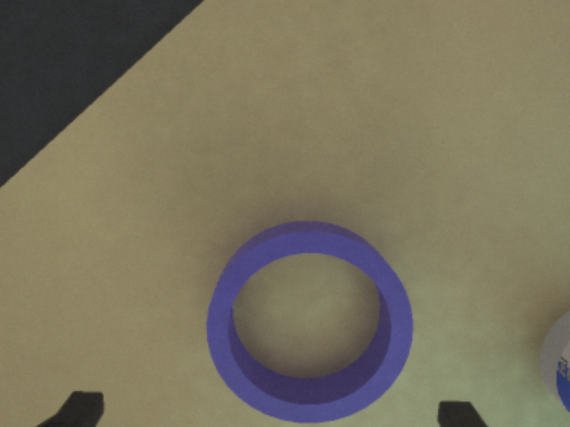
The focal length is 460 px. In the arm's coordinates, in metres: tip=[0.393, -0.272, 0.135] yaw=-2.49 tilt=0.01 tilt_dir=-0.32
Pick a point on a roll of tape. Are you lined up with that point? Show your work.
Roll of tape: at (323, 390)
Where the gripper would land: (272, 299)
Gap right in the picture ≈ 0.026 m
Gap up in the picture ≈ -0.044 m
Picture right, in the arm's axes = (cos(yaw), sin(yaw)) = (cos(-2.49), sin(-2.49)) = (-0.795, -0.606)
Picture up, in the arm's axes = (-sin(yaw), cos(yaw)) = (0.606, -0.795)
Move = gap right × picture right + gap up × picture up = 0.026 × (-0.795, -0.606) + (-0.044) × (0.606, -0.795) = (-0.047, 0.019) m
Target = tip + move = (0.393, -0.272) + (-0.047, 0.019) = (0.346, -0.253) m
Length of the move = √((-0.047)² + 0.019²) = 0.051 m
Lined up (within 0.02 m)? 0.051 ≥ 0.02, so no
